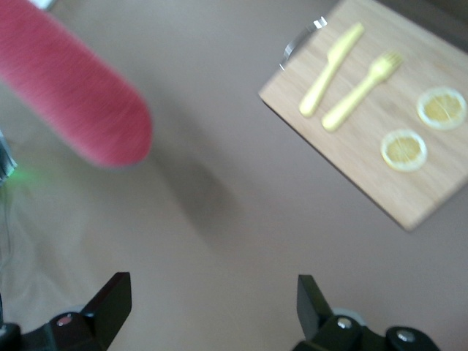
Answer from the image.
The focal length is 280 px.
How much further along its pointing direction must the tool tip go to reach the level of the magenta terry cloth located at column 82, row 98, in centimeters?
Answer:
Roughly 15.2 cm.
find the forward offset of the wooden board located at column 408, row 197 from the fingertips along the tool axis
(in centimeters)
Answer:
Roughly 25.3 cm.
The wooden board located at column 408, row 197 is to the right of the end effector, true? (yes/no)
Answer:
Yes.
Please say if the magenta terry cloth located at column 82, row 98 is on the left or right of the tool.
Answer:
Left.
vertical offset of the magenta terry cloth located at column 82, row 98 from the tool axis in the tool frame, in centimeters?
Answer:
Up by 12.7 cm.
